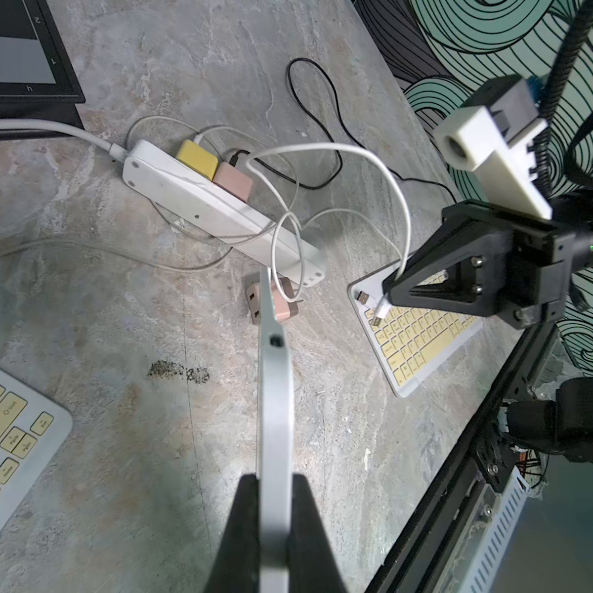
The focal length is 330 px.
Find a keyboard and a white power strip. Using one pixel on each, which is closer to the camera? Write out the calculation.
Keyboard: pixel (418, 336), depth ≈ 46.6 cm
White power strip: pixel (158, 176), depth ≈ 30.8 cm
Depths: 30.8 < 46.6
Closer to the camera: white power strip
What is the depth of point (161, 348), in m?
0.309
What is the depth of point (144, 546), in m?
0.260
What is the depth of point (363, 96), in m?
0.579
